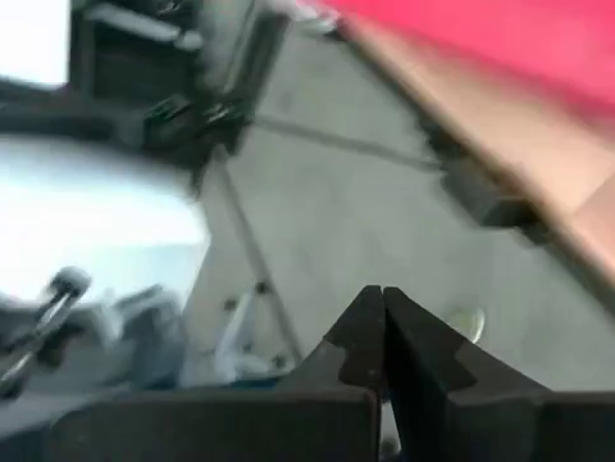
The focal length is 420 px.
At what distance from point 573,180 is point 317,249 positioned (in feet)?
4.985

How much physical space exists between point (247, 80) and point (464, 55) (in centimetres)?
38.9

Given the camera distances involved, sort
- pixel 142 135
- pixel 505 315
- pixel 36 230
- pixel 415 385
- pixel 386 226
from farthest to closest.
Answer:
pixel 36 230 > pixel 386 226 > pixel 505 315 > pixel 142 135 > pixel 415 385

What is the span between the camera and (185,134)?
24.43 inches

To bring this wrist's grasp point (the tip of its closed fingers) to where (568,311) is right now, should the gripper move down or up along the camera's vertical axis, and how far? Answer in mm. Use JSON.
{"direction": "down", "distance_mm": 168}

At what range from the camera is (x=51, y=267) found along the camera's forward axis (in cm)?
227.4

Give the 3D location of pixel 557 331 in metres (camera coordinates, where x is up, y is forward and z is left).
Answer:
(-0.238, 0.931, -0.593)

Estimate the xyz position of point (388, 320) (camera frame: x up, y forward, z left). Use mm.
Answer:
(-19, 86, -17)

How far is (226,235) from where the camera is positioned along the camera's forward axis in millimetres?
2525

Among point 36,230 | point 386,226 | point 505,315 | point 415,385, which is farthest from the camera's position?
point 36,230

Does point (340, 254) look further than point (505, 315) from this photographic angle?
Yes

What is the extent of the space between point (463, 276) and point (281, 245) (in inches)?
40.36

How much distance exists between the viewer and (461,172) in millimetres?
288

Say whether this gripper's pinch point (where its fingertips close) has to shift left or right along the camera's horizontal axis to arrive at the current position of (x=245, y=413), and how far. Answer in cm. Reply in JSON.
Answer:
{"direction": "left", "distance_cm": 2.5}

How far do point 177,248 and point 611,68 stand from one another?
2.583 metres

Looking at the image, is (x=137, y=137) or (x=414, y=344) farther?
(x=137, y=137)

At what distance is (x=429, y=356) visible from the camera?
66mm

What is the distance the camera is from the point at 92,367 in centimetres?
187.5

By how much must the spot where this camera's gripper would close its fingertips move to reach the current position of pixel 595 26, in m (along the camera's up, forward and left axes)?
(0.152, 0.146, -0.167)

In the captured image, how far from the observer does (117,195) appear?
2.532m

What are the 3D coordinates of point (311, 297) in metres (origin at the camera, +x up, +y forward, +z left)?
(-0.279, 1.766, -0.024)

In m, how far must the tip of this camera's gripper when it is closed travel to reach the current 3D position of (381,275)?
1.352

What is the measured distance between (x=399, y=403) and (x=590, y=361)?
102.7 cm

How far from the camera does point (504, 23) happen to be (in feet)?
1.000

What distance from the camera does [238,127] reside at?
0.671 m

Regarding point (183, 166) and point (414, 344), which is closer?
point (414, 344)

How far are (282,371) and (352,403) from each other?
194.5 centimetres
